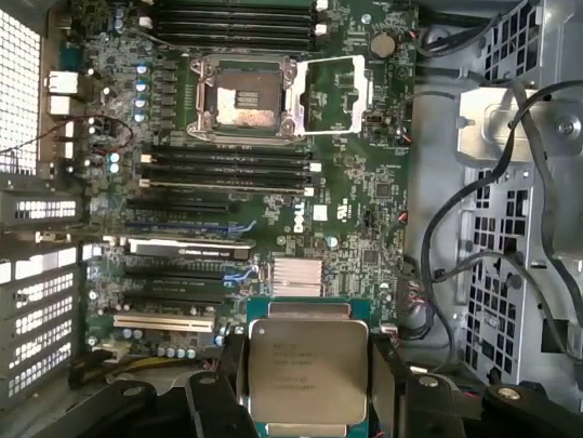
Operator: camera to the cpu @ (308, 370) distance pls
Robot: 0.155 meters
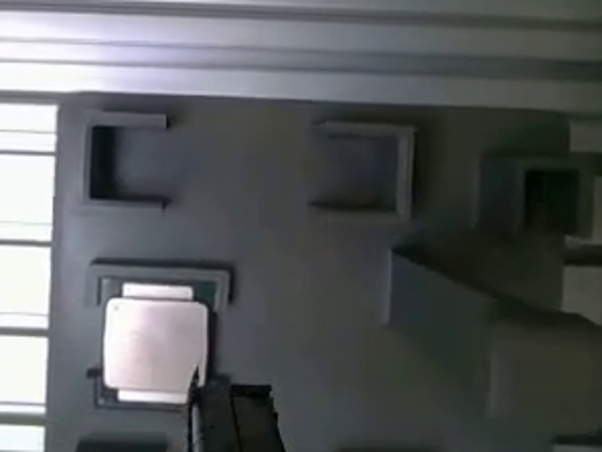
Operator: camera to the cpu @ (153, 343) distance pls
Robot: 0.324 meters
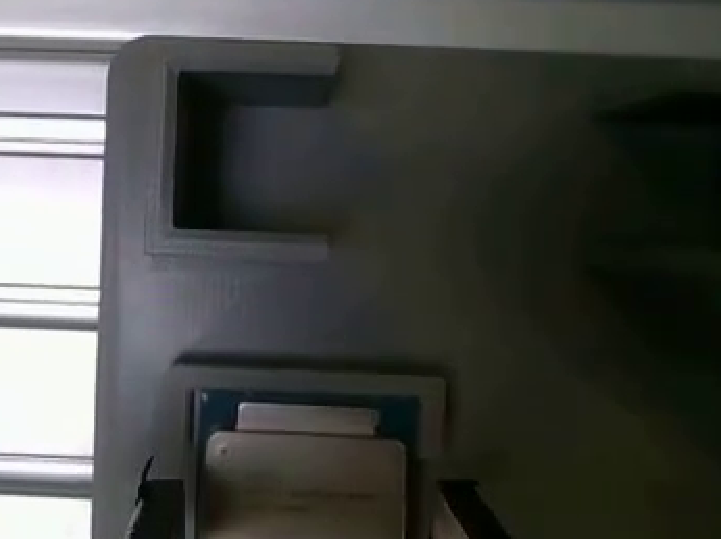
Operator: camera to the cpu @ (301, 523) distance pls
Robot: 0.170 meters
